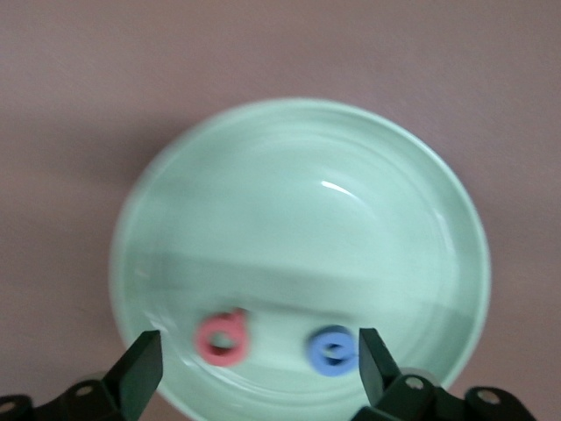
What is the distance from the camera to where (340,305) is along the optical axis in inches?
8.00

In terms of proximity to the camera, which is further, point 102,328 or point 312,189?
point 102,328

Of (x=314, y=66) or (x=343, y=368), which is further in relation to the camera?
(x=343, y=368)

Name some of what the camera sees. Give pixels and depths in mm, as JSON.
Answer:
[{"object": "green plate", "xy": [298, 175], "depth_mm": 189}]

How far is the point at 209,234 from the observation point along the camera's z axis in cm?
19.6

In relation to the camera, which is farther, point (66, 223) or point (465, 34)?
point (66, 223)

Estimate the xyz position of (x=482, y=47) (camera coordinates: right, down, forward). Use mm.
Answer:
(106, -87, 178)

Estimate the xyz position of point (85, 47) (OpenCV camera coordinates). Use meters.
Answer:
(-0.107, -0.089, 0.182)

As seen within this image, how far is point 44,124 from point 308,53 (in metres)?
0.153

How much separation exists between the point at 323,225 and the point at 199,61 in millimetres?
113

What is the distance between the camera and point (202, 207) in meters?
0.191

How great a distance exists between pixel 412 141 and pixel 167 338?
0.571 ft

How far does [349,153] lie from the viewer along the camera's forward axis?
18.4 cm

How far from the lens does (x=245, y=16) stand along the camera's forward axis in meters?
0.178

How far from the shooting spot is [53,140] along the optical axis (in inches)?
7.56

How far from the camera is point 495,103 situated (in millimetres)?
183

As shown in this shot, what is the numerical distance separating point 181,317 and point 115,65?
0.147 meters

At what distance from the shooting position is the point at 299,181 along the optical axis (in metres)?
0.190
